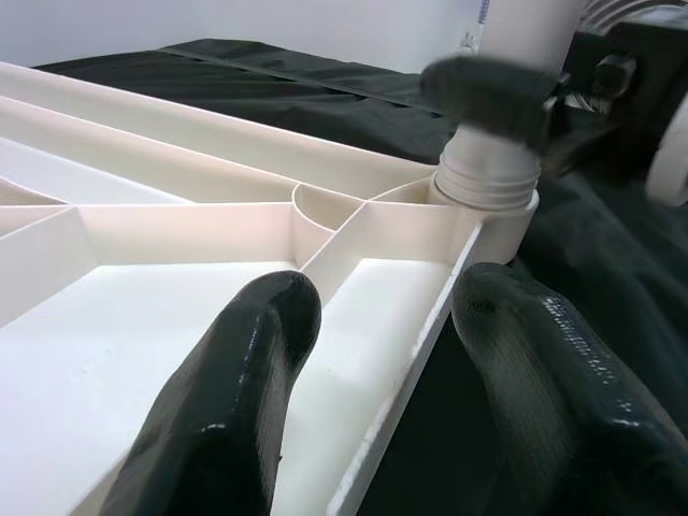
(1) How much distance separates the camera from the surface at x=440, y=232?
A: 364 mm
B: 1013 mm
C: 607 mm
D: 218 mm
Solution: D
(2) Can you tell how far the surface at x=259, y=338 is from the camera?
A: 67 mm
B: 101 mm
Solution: A
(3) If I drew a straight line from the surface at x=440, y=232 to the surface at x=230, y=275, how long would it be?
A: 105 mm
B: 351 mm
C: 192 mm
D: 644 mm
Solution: A
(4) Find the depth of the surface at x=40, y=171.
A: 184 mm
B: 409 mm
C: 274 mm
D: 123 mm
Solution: C
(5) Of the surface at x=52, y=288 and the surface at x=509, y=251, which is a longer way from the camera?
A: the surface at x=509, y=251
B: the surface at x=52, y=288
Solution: A
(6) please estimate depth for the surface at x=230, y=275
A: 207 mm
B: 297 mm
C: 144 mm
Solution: A
